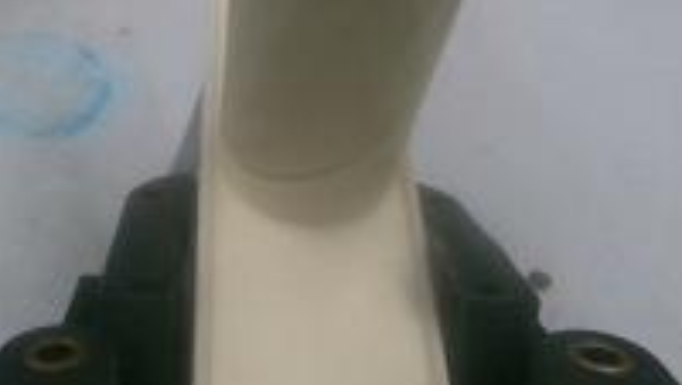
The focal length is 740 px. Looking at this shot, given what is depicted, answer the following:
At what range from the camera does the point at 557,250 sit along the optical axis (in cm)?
20.0

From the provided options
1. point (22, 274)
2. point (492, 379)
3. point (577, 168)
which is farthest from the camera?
point (577, 168)

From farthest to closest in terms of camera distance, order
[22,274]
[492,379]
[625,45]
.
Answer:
1. [625,45]
2. [22,274]
3. [492,379]

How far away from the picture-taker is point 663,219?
0.211 meters

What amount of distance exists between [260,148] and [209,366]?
28 millimetres

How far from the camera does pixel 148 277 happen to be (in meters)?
0.081

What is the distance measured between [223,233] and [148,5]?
168mm

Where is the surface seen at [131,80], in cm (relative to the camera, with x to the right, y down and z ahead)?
(-6.3, -3.4, 21.6)

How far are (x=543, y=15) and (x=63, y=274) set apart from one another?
0.179 meters

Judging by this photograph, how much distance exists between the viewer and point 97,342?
0.233 feet

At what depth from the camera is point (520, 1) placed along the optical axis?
0.264 meters

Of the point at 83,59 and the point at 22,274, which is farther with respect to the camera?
the point at 83,59

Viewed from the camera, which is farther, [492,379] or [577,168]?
[577,168]

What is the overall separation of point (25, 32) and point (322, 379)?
18.7cm

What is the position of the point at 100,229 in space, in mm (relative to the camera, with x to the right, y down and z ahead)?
(-61, 10, 182)

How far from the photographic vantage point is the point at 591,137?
22.7 centimetres

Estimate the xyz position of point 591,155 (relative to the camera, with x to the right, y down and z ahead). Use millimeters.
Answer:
(69, -10, 223)

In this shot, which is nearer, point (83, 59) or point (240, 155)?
point (240, 155)

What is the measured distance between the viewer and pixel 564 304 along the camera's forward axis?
0.621 feet

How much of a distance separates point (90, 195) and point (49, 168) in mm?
15

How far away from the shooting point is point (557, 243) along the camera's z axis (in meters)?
0.201

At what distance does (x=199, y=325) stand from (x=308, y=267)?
1.5 cm

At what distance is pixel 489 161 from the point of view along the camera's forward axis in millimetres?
216
